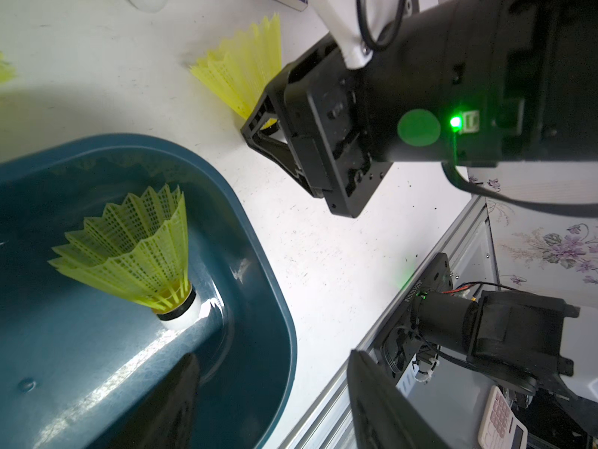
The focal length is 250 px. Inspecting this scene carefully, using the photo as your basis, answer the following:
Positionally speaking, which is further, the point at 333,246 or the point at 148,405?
the point at 333,246

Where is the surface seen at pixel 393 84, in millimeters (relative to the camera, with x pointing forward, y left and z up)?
(103, -37, 52)

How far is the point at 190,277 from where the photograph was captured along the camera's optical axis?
169mm

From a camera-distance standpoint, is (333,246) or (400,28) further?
(333,246)

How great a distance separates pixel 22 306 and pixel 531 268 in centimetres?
75.5

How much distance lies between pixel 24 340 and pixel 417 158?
0.680 ft

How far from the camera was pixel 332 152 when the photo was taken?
0.365ft

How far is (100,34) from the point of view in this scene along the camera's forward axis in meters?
0.133

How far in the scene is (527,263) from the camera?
1.831 feet

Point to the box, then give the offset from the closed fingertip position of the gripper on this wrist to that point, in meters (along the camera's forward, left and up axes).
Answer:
(31, 322), offset (0.023, 0.130, 0.002)

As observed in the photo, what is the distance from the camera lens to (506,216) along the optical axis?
1.784ft

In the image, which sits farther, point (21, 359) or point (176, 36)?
point (176, 36)

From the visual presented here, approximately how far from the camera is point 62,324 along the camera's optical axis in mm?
126

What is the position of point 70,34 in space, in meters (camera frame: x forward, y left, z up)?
(0.124, 0.124, 0.096)

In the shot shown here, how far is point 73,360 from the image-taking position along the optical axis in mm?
130

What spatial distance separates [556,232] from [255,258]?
61.2 centimetres

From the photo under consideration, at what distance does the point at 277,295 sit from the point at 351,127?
3.51 inches

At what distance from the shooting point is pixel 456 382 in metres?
0.472
